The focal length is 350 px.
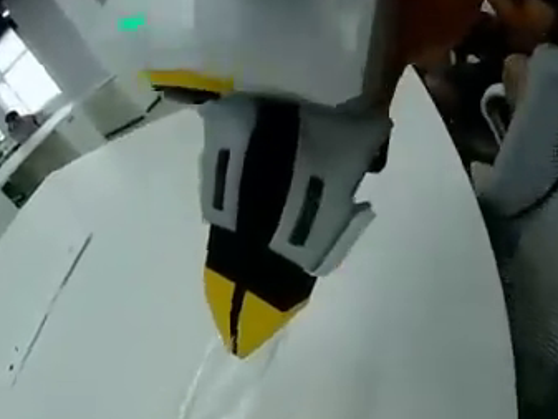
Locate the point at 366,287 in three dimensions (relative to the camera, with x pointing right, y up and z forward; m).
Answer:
(0.076, -0.063, 0.289)

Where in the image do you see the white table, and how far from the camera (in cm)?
(57, 375), 33.1 cm

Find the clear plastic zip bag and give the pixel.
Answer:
(211, 418)

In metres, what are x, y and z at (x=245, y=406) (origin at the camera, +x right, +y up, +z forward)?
(-0.022, -0.150, 0.239)

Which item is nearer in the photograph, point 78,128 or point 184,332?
point 184,332

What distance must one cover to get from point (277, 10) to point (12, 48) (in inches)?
232.76

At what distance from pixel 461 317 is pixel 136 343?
31.5 cm

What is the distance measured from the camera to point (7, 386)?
0.34 metres

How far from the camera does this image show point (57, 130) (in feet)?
8.54

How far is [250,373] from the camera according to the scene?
262 mm

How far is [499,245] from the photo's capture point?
0.28m

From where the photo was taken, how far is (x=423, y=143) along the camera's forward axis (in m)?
0.41

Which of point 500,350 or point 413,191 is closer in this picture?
point 500,350

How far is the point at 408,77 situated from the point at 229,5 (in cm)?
57.8

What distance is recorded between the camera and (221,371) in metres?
0.27

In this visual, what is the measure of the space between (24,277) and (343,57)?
737 mm

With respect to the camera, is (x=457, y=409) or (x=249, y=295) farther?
(x=457, y=409)

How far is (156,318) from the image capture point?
34.7cm

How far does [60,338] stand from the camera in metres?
0.38
